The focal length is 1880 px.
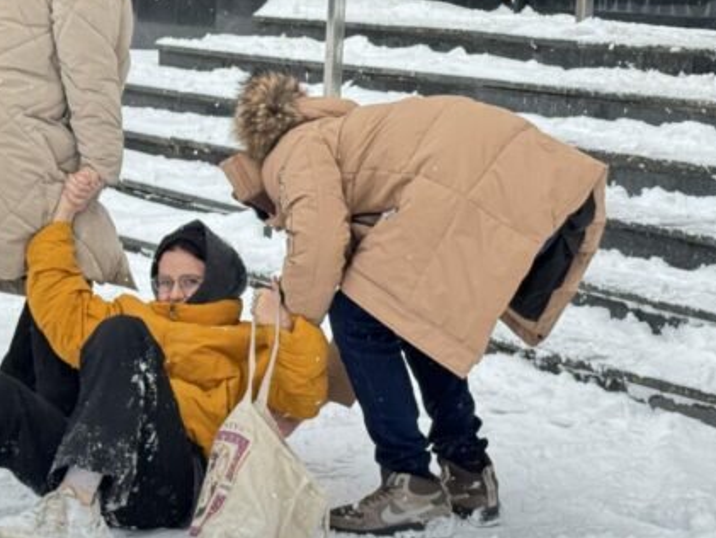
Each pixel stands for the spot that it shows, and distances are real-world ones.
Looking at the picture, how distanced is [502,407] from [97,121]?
1.74 m

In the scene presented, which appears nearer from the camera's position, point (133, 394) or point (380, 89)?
point (133, 394)

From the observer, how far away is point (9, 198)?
15.4 feet

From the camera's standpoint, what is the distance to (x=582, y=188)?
4425 millimetres

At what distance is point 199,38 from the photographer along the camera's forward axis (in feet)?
37.9

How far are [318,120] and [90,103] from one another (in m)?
0.66

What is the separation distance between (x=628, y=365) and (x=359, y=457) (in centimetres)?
106

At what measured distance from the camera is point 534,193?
438 cm

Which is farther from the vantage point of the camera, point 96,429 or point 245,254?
point 245,254

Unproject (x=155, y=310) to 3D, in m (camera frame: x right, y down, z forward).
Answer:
(-0.47, 0.10, 4.38)

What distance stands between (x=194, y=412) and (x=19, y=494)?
30.3 inches

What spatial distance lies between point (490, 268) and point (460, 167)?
243 mm

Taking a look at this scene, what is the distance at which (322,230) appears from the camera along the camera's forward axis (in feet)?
14.1

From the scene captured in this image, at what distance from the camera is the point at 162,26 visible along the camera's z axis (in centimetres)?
1209

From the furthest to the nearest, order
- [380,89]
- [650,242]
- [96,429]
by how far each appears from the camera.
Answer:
[380,89] → [650,242] → [96,429]

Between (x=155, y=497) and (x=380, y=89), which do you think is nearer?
(x=155, y=497)

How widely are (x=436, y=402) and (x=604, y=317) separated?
6.28 feet

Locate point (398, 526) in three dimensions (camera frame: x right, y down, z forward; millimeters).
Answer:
(100, 636, 4635)

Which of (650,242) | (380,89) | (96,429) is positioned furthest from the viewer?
(380,89)

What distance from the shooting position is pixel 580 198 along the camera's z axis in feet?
14.5

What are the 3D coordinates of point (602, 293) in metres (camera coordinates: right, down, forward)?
(0.85, 0.09, 6.57)

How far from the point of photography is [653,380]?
5784 millimetres

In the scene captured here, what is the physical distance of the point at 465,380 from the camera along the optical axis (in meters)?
4.61
